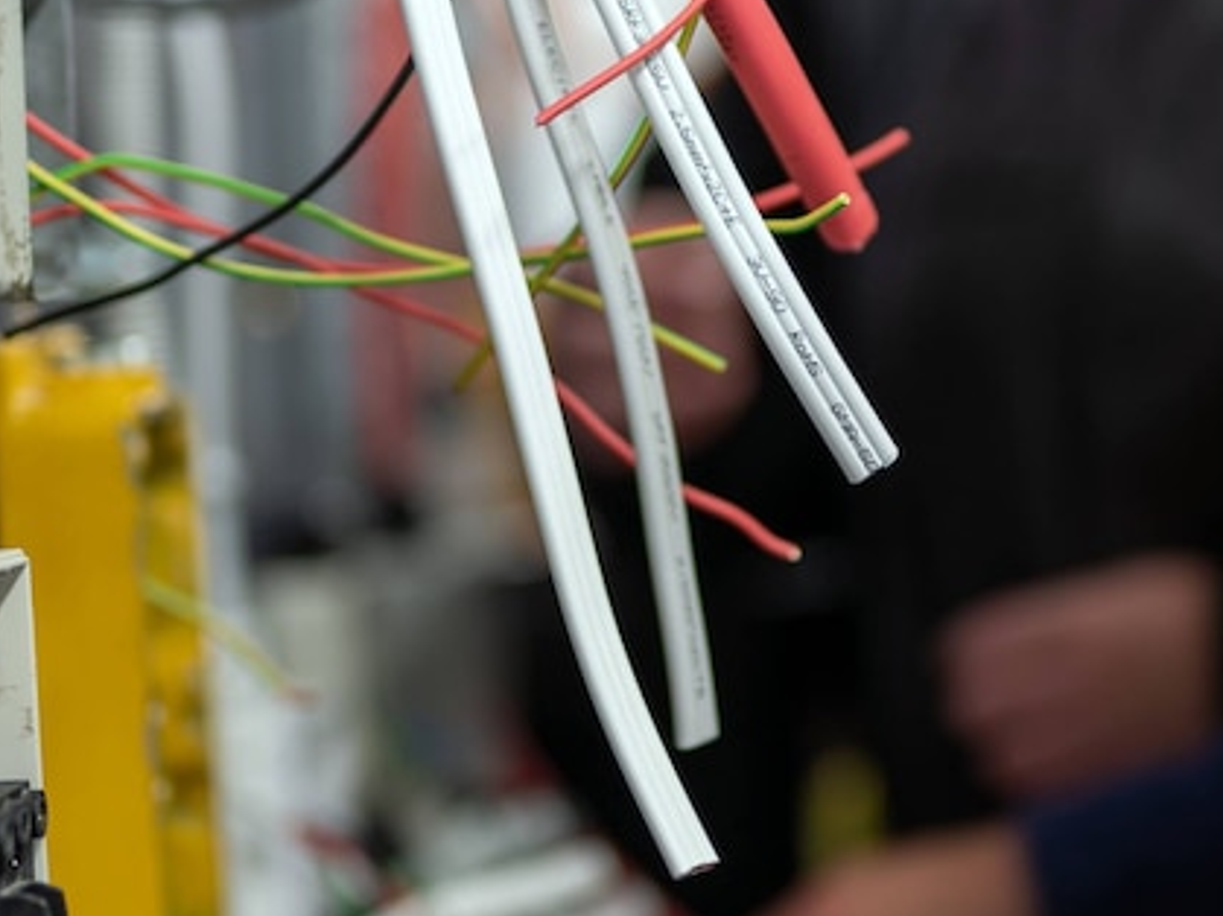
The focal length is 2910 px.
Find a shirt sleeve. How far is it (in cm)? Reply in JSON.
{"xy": [1163, 888], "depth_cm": 122.6}
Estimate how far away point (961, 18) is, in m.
1.368
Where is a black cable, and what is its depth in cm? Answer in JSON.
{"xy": [278, 208], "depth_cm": 64.7}
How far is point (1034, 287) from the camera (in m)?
1.293
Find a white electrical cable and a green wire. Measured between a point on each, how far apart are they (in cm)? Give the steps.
White electrical cable: pixel (678, 94), depth ~ 62.0 cm
Green wire: pixel (372, 237), depth ~ 67.0 cm
Offset in the image plane ~ 7.6 cm
Depth offset = 67.0 - 62.0 = 5.0 cm
Total distance = sqrt(offset in the image plane**2 + depth offset**2) = sqrt(7.6**2 + 5.0**2) = 9.1 cm
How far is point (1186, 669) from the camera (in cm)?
123.1
